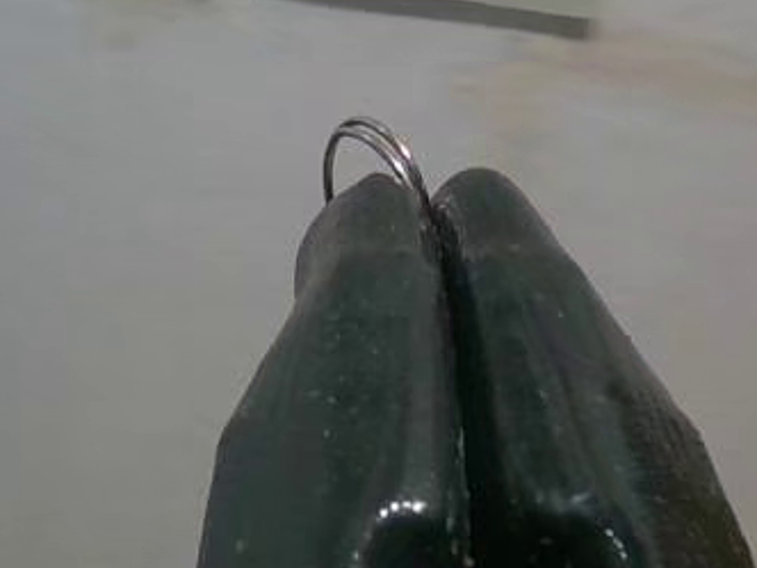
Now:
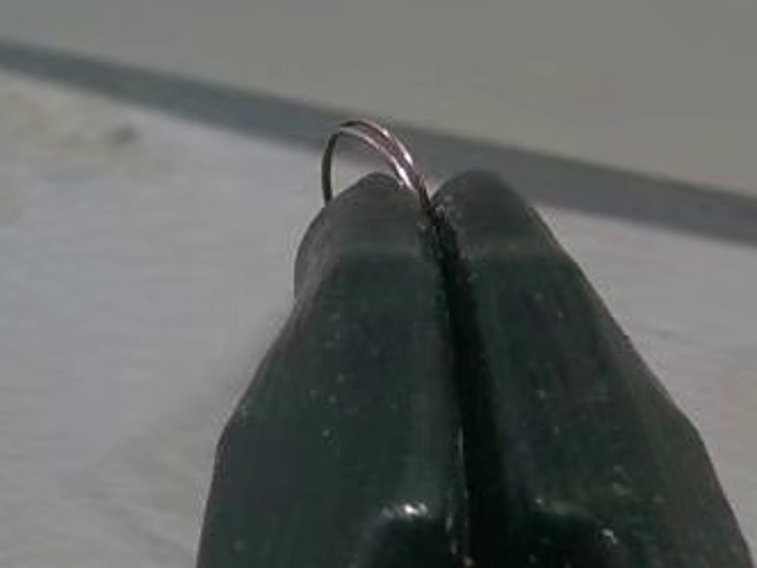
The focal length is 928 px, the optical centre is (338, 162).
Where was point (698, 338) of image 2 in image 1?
[476, 34]
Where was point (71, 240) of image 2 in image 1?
[188, 17]
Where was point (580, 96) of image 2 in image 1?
out of view
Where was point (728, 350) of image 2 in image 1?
[488, 38]
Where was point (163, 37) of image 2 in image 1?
out of view
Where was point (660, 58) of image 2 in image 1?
out of view
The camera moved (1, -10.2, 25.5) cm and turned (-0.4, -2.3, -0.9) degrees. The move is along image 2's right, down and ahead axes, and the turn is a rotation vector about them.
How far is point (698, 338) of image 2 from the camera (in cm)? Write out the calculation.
Same point in image 1: (476, 34)
Lens distortion: small
Corrected for the turn = (476, 34) rotated by (0.4, 2.3, 0.9) degrees = (517, 29)
Shift in y = 29 - 338 = -309 px
Pixels from centre = 29 - 162 = -133 px
Depth = (focal length · move down - pixels from centre · move ahead) / shift = (928 · (-10.2) - (-133) · 25.5) / (-309) = (-9465.6 - (-3391.5)) / (-309) = -6074.1 / (-309) = 19.7 cm
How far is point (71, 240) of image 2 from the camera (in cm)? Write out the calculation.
Same point in image 1: (188, 17)
Lens distortion: small
Corrected for the turn = (188, 17) rotated by (0.4, 2.3, 0.9) degrees = (228, 9)
Shift in y = 9 - 240 = -231 px
Pixels from centre = 9 - 162 = -153 px
Depth = (focal length · move down - pixels from centre · move ahead) / shift = (928 · (-10.2) - (-153) · 25.5) / (-231) = (-9465.6 - (-3901.5)) / (-231) = -5564.1 / (-231) = 24.1 cm
